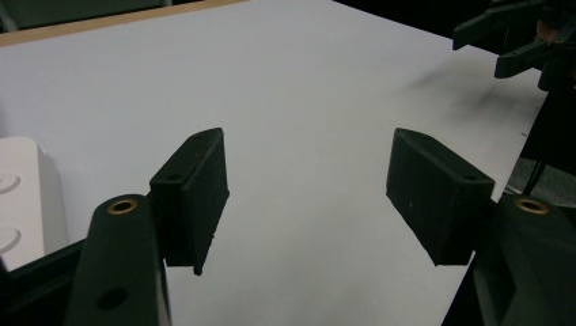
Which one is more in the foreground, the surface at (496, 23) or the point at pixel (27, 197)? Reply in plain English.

The point at pixel (27, 197), by the look of it.

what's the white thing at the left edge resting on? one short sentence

It is resting on the white tabletop.

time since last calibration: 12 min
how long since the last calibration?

12 min

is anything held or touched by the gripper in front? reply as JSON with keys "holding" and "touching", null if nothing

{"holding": null, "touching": null}

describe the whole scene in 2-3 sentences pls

Two dark gripper jaws are spread open over a mostly bare white surface. A white object with round features is partly in view at the left edge, and another dark gripper-like mechanism shows at the top right.

